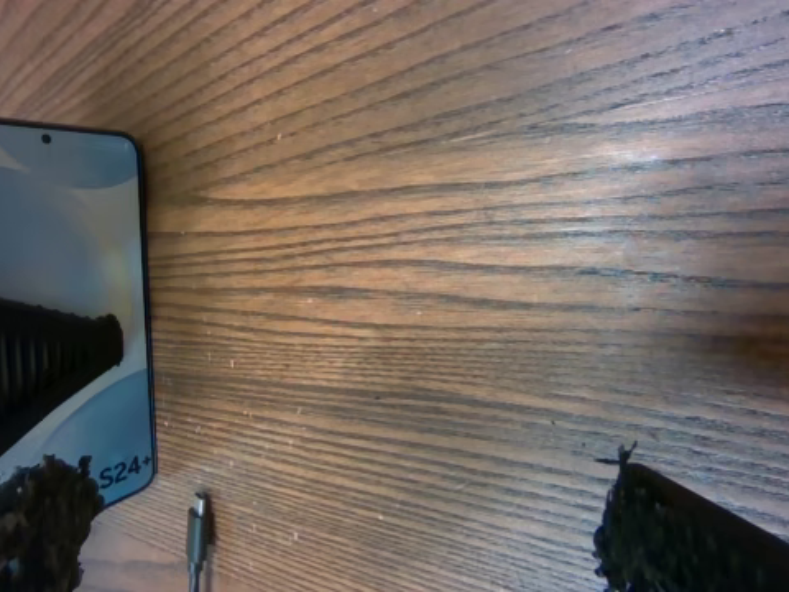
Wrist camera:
Where does the phone sit laterally compared with the fingertips in millimetres? Answer: left by 114
How far is it, along the gripper's heading, from the fingertips to the phone in millimetres? Answer: 110
